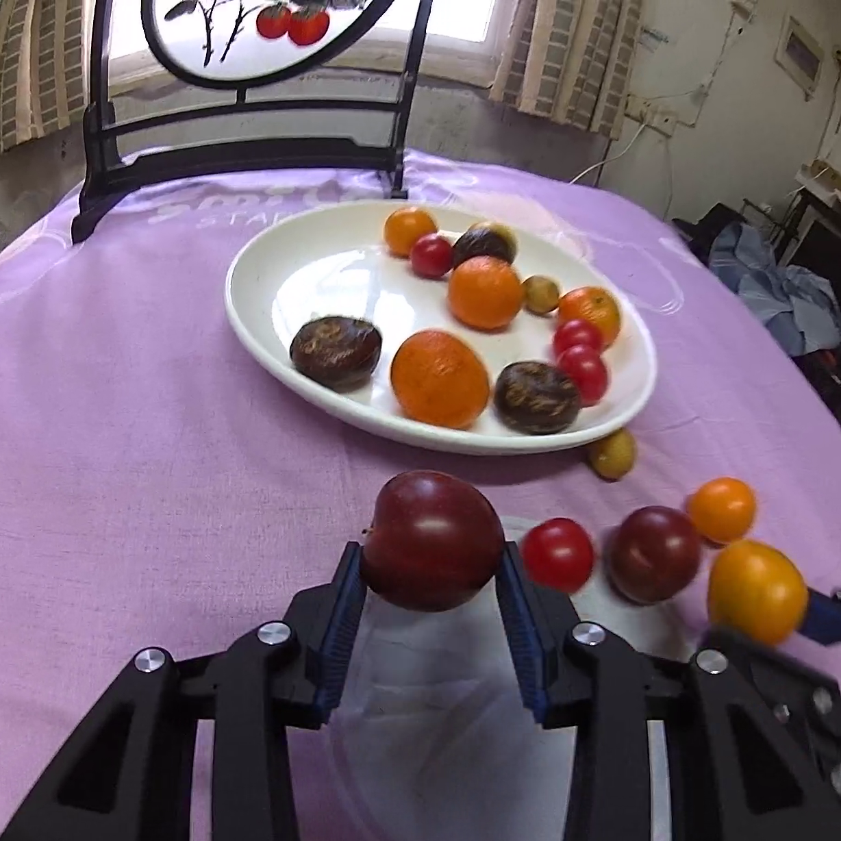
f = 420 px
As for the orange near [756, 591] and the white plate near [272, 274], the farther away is the white plate.
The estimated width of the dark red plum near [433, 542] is 3.5 centimeters.
